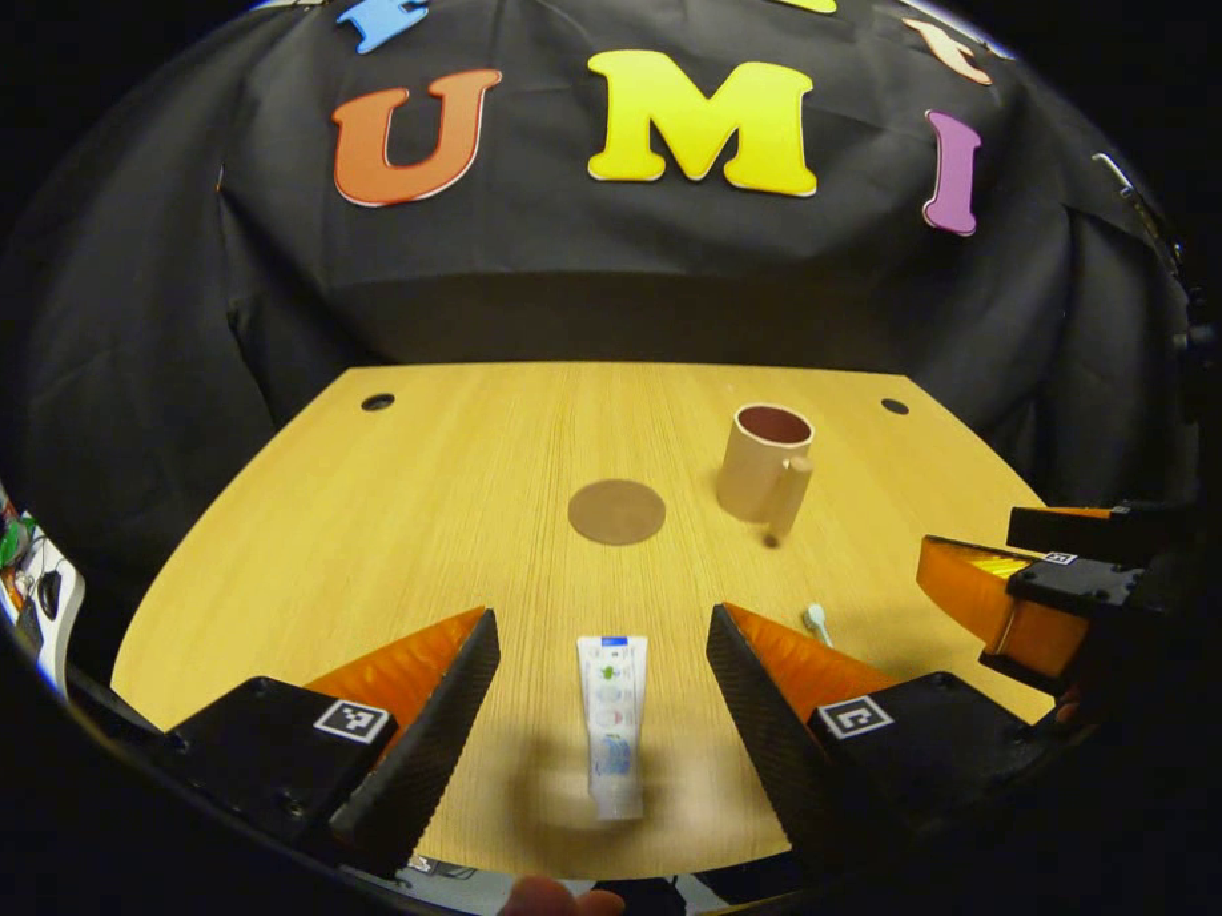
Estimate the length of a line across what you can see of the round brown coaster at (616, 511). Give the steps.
Real span ≈ 8.9 cm
Opposite edges: (567, 511), (664, 511)
Apparent span = 664 − 567 = 97 px
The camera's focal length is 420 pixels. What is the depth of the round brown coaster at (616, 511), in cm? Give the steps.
Depth = focal length × real span / apparent span = 420 × 8.9 / 97 = 38.5 cm
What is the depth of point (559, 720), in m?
0.216
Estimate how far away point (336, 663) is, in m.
0.226
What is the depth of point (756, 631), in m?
0.122
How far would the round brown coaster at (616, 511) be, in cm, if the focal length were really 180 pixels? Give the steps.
Depth = focal length × real span / apparent span = 180 × 8.9 / 97 = 16.5 cm
